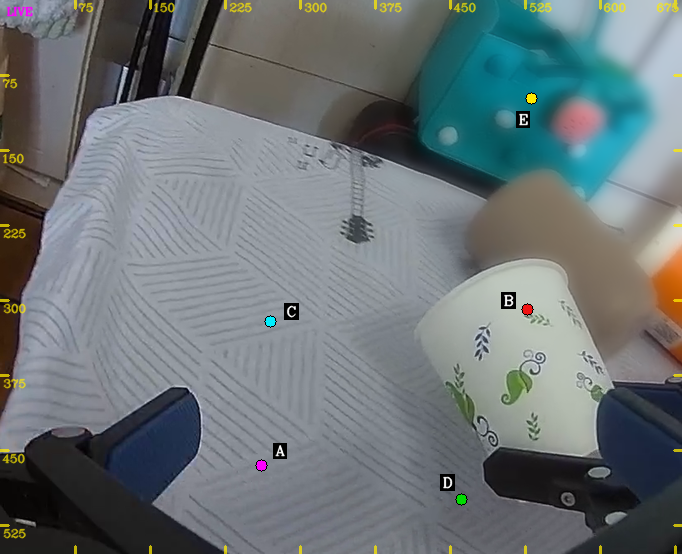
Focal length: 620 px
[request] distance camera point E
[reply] It's roughly 29.2 inches from the lens.
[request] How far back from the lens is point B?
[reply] 8.8 inches, roughly.
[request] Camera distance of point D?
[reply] Around 9.9 inches.
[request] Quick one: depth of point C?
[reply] Depth: 11.1 inches.
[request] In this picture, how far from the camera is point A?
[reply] That's 9.0 inches.
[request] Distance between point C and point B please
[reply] Straight line: 4.6 inches.
